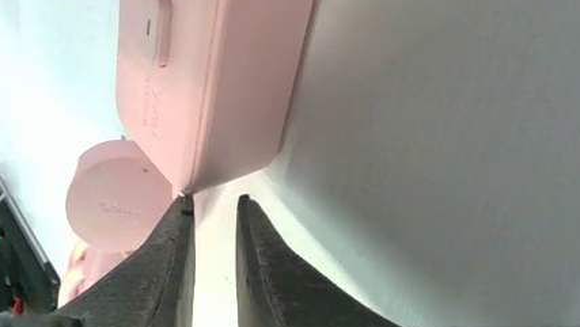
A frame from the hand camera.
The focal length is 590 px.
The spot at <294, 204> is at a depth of 151 millimetres.
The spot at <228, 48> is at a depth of 120 millimetres.
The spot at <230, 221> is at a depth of 179 millimetres.
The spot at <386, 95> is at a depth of 120 millimetres.
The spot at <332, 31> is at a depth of 127 millimetres.
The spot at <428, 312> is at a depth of 125 millimetres.
